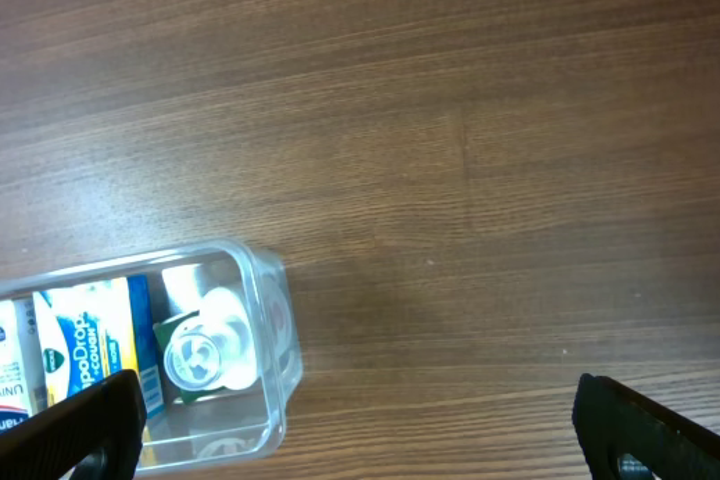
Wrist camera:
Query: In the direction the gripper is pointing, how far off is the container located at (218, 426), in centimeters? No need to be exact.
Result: 19
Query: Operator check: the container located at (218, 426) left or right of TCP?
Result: left
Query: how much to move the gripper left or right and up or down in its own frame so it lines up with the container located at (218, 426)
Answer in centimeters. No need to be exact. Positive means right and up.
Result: [-13, -23]
